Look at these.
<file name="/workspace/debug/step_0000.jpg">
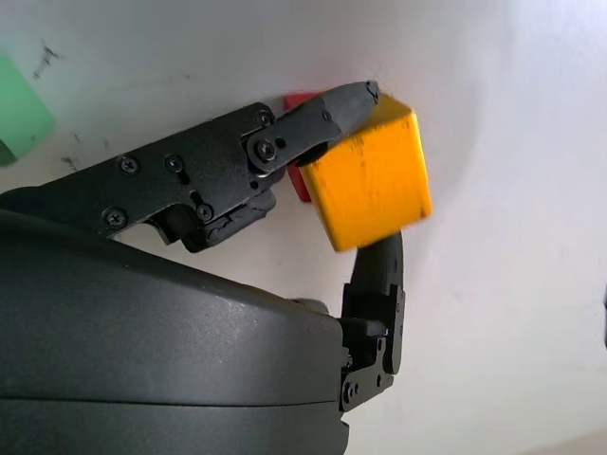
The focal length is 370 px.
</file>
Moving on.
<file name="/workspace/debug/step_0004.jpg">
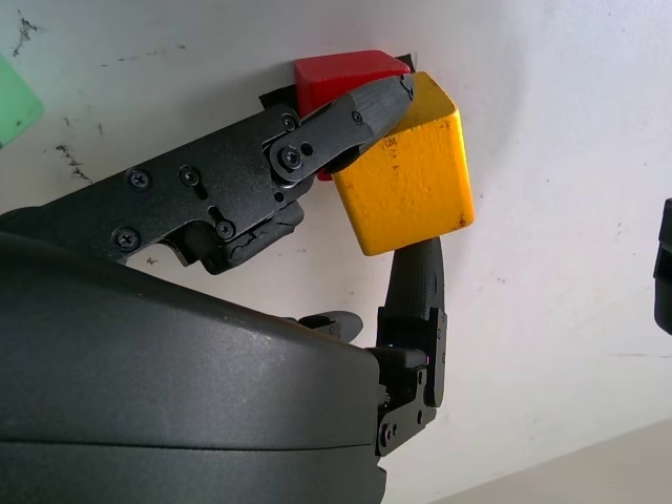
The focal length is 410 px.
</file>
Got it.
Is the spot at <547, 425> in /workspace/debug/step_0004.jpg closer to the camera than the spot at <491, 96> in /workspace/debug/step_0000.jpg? no
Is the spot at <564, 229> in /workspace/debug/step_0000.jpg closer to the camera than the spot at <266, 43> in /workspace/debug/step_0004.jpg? no
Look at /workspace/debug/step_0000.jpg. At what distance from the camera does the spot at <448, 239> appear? ~30.2 cm
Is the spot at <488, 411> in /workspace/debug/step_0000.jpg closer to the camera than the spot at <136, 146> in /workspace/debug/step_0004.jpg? no
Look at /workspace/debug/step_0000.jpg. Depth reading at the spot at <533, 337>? ~40.1 cm
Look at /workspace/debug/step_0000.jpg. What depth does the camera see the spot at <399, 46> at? ~21.5 cm
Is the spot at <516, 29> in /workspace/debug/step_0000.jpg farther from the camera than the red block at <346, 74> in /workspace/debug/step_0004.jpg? yes
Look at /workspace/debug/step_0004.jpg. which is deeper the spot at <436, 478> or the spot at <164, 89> the spot at <436, 478>
